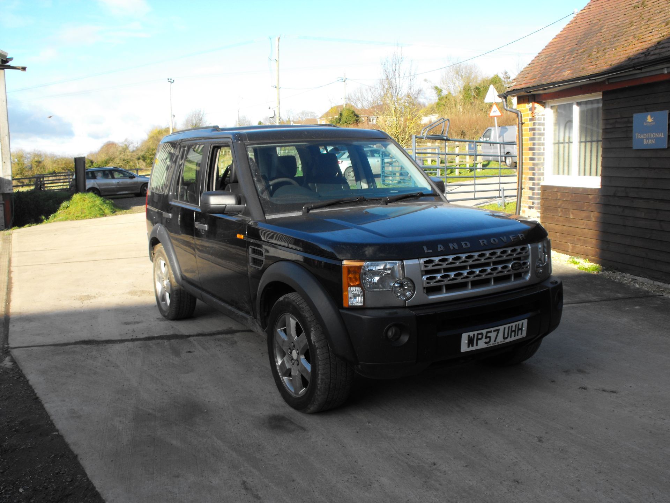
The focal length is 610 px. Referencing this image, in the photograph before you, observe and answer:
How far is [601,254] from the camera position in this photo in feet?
29.0

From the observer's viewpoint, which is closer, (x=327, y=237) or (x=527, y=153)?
(x=327, y=237)

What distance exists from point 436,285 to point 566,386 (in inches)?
62.8

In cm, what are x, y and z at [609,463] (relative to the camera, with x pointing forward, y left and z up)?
(339, -152, -117)

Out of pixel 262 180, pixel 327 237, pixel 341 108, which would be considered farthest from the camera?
pixel 341 108

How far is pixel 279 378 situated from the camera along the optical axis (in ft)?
14.1

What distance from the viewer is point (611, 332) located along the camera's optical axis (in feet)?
19.1

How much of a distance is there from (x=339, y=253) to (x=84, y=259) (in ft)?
28.8

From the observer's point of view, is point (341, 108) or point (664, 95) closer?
point (664, 95)

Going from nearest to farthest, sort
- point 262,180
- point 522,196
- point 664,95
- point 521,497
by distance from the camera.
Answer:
point 521,497 → point 262,180 → point 664,95 → point 522,196

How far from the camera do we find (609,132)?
8602 millimetres

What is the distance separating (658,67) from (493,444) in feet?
19.2

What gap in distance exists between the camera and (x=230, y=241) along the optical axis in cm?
485

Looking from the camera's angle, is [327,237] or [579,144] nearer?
[327,237]

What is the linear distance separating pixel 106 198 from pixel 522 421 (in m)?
20.9

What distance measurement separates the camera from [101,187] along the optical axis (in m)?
28.0

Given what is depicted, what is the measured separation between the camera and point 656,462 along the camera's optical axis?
338 centimetres

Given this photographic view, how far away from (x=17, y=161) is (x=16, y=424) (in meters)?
37.5

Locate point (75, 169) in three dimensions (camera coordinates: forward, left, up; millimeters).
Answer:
(21141, 8938, 2831)

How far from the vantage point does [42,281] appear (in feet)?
30.5

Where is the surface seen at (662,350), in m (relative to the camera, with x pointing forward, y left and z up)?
(5.30, -2.83, -0.85)

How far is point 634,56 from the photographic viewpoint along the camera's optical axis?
7.98 metres

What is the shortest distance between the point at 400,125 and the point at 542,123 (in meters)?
16.0
